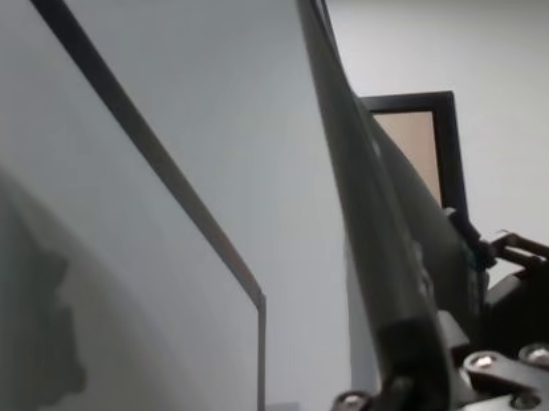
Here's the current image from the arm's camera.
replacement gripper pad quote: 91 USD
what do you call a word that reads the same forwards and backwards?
It's called a palindrome.
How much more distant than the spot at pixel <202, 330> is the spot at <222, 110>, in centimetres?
6.8
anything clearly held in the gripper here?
I can't see anything clearly held, though the gripper is only partly in view at the lower right.
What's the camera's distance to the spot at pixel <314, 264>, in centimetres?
65.4
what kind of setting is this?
It looks like an indoor space with plain pale grey and white surfaces and a dark-framed panel in the background.
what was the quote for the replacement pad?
91 USD
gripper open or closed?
Can't tell from this view
